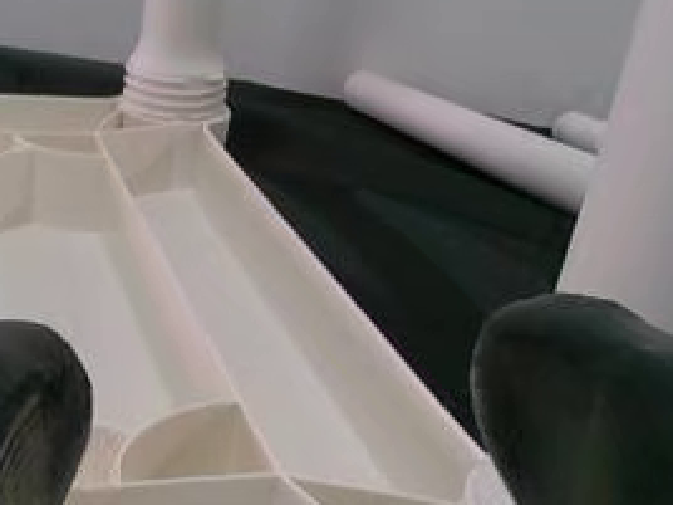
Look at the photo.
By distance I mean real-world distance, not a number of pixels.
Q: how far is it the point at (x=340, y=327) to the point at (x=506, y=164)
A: 10 inches.
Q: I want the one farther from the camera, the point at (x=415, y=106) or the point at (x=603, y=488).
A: The point at (x=415, y=106).
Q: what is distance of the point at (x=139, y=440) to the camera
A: 9 inches.
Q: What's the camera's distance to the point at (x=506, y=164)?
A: 21 inches.
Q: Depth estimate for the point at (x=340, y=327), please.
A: 12 inches.
